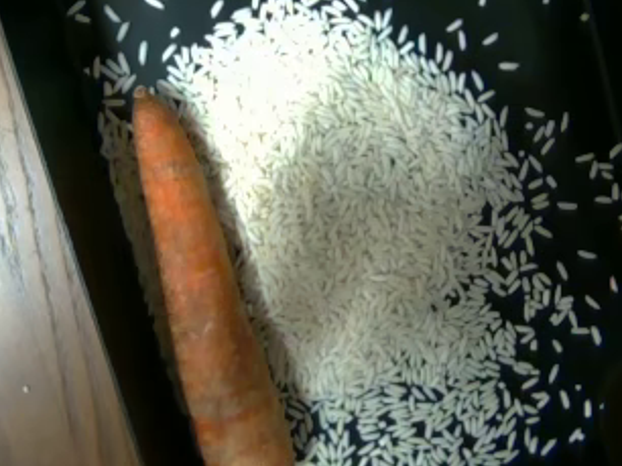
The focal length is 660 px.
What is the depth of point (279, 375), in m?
0.214
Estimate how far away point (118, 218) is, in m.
0.206
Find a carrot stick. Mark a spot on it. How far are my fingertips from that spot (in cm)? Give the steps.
Where the fingertips would meet: pixel (283, 396), depth ≈ 9.5 cm
Carrot stick: pixel (240, 432), depth ≈ 18.6 cm
Ahead = object depth - fingertip depth = 18.6 - 9.5 = 9.1 cm
Right of the fingertips ≈ -1.3 cm
Down from the fingertips ≈ 4.2 cm
Total distance = √(ahead² + right² + down²) = √(9.1² + (-1.3)² + 4.2²) = 10.1 cm
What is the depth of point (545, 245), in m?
0.223
